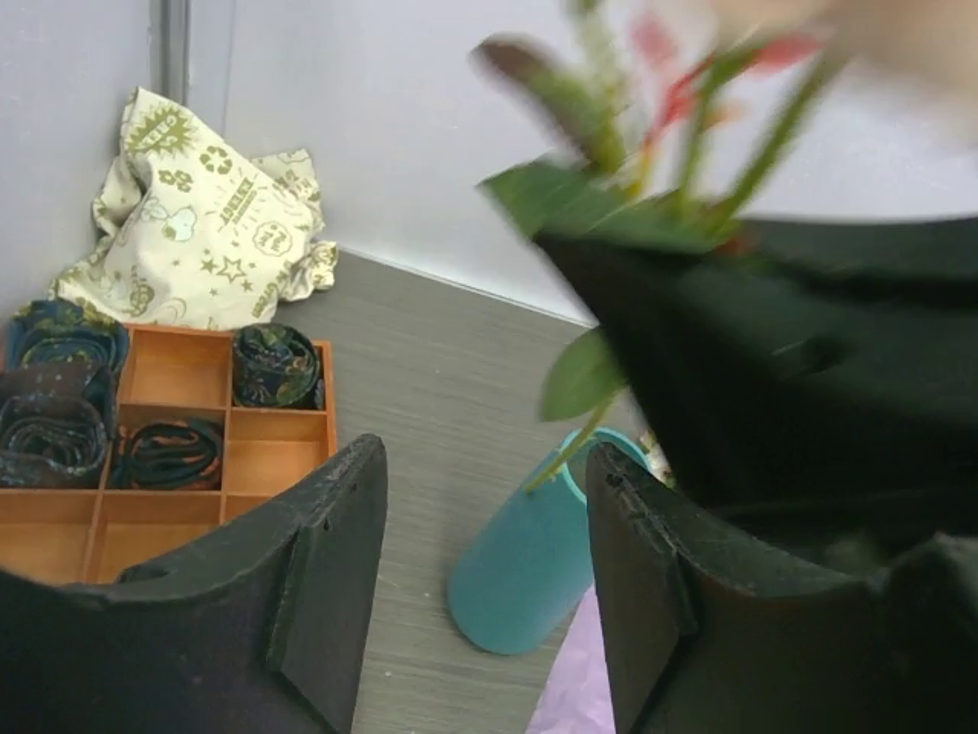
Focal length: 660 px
Operator: Does the teal vase appear on the right-hand side relative to the gripper? Return a boolean.
Robot: True
Operator: Is the teal vase still farther away than 20 cm along the line the tool tip is pointing? Return a boolean.
Robot: False
